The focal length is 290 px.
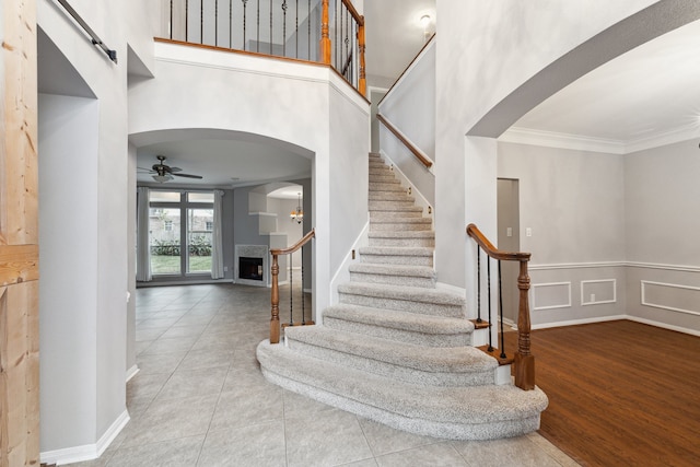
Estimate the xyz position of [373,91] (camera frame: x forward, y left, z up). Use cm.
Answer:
(630, -52, 314)

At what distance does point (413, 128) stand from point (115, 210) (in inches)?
154

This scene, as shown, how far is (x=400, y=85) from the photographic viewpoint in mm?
4855

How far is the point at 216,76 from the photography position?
8.61 feet

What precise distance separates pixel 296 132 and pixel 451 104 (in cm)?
149

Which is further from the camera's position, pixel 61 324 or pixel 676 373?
pixel 676 373

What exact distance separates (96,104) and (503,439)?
3.17 meters

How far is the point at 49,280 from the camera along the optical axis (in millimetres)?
1585

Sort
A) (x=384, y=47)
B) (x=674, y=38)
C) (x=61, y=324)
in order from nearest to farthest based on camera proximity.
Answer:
(x=61, y=324) → (x=674, y=38) → (x=384, y=47)

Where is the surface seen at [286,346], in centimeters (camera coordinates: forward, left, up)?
(272, 61, -107)

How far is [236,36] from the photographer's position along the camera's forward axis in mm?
6637

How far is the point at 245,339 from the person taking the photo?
349cm

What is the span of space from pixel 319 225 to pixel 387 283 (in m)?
0.96

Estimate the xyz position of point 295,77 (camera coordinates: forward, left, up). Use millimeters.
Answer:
(2879, 546, 1577)

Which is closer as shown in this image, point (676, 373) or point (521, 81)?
point (521, 81)

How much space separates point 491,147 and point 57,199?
10.0 feet

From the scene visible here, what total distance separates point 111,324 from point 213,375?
109cm

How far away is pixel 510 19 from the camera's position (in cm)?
194

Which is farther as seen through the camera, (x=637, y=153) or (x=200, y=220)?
(x=200, y=220)

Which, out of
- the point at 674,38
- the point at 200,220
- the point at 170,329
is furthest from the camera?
the point at 200,220

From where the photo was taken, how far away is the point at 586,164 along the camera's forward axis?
4199 millimetres

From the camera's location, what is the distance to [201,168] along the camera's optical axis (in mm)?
5789

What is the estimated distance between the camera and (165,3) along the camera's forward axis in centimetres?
316
